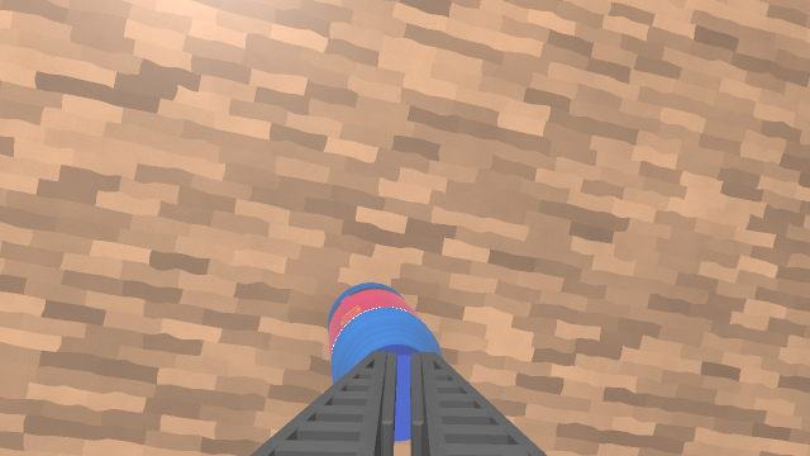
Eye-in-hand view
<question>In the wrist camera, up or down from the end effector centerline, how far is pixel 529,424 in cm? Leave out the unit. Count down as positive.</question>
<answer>+12</answer>
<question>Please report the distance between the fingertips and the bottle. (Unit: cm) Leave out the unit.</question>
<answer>8</answer>
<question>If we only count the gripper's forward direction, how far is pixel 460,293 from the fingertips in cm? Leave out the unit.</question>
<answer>16</answer>
